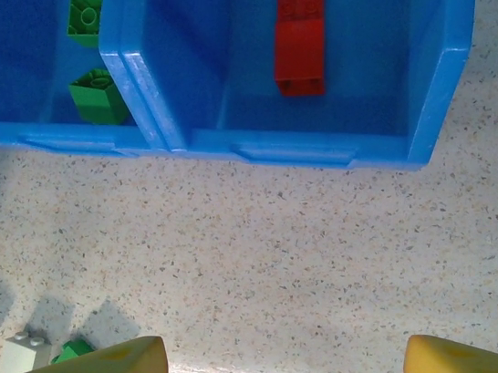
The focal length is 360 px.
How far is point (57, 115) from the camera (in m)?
0.29
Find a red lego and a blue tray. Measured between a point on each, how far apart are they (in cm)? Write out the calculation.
Red lego: at (299, 44), depth ≈ 22.7 cm
Blue tray: at (287, 152), depth ≈ 21.4 cm
Gap in the image plane ≈ 7.3 cm
Depth gap = 22.7 − 21.4 = 1.3 cm
Total distance = √(gap in the image plane² + depth gap²) = √(7.3² + 1.3²) = 7.4 cm
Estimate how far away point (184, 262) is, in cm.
27.8
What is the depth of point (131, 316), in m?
0.29
